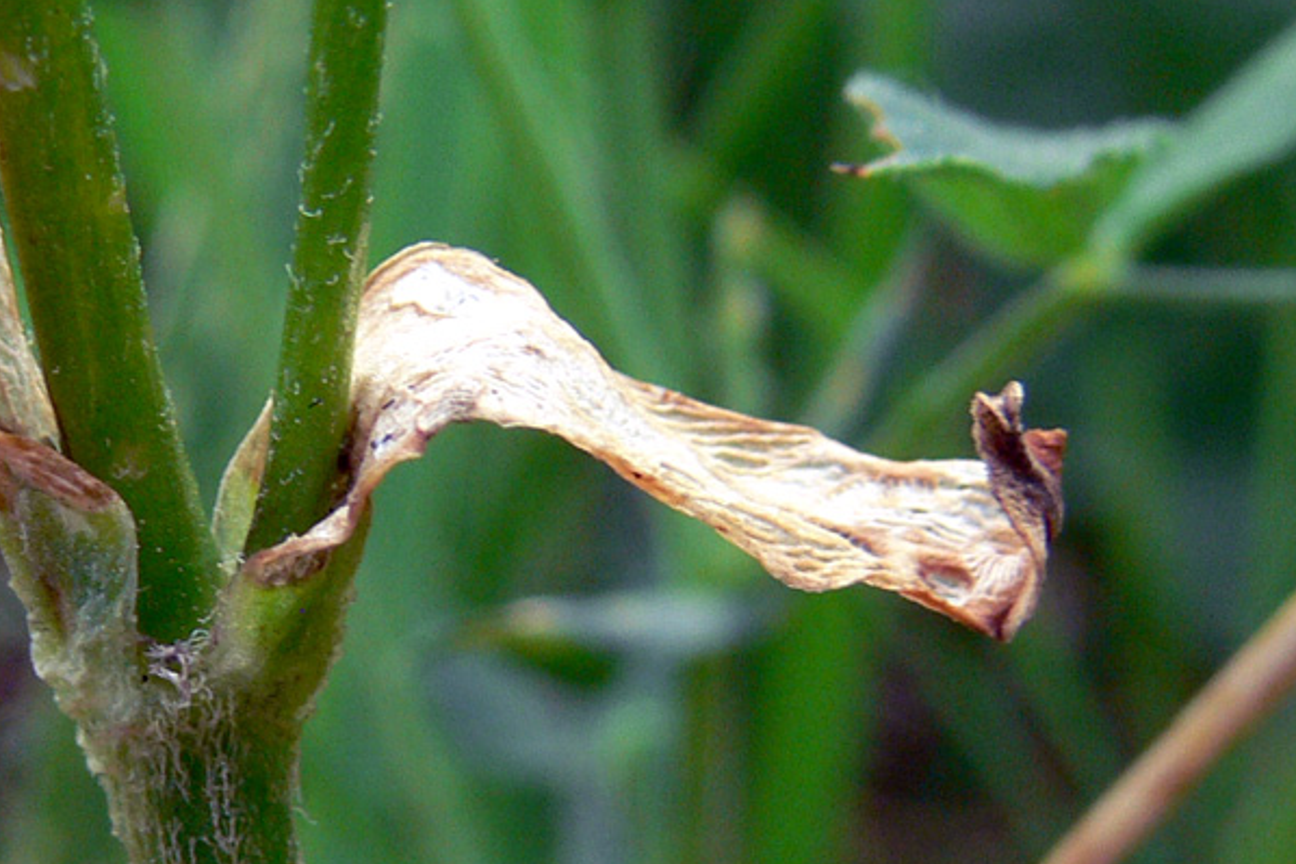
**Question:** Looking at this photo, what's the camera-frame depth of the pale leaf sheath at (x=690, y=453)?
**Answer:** approx. 11.1 cm

